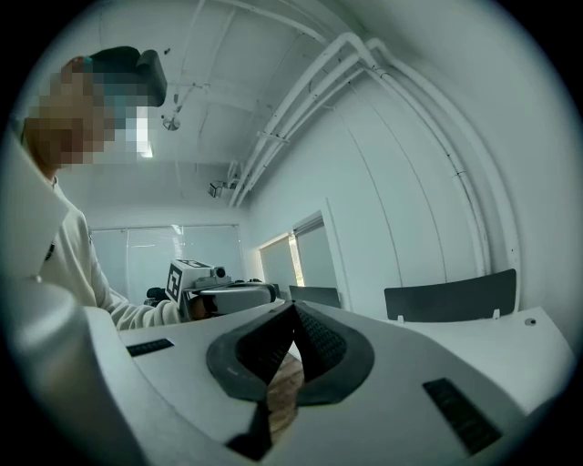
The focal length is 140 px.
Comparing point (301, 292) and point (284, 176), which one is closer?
point (301, 292)

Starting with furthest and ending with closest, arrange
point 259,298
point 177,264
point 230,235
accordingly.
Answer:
point 230,235
point 177,264
point 259,298

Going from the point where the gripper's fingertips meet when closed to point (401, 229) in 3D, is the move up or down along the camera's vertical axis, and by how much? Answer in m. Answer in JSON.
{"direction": "up", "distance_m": 0.075}

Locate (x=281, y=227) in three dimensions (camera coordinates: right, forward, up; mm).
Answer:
(-156, 2022, 87)

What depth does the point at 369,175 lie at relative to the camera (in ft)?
3.255

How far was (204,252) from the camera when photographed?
8.029ft

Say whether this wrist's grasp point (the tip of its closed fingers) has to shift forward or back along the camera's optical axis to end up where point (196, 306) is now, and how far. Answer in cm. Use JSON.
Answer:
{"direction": "forward", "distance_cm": 6.1}

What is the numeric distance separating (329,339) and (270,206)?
7.748ft

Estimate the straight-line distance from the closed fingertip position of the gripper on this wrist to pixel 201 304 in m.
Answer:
0.151

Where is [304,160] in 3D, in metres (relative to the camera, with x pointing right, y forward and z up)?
(0.154, 1.614, 0.915)

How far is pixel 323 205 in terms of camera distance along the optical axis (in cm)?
136.2

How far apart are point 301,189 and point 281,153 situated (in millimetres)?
877

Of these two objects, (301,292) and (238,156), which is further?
(238,156)

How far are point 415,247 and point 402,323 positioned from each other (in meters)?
0.515

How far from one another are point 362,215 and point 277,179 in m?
1.528

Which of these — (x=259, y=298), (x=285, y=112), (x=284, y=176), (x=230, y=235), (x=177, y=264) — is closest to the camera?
(x=259, y=298)

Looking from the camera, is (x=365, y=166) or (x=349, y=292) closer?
(x=365, y=166)

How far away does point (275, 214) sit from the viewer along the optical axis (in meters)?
2.173

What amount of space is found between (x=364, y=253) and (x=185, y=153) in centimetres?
355.4

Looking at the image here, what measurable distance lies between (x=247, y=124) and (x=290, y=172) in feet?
4.429

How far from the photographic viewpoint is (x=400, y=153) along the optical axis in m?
0.778

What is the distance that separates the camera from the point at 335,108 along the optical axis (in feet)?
3.895

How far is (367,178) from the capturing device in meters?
1.004

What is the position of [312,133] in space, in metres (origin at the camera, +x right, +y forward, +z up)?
(0.254, 1.483, 1.242)

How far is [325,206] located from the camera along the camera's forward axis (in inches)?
52.68

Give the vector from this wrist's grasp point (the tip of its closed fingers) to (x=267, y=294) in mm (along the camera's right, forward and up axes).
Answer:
(-25, 59, -26)

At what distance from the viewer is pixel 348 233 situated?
1166 millimetres
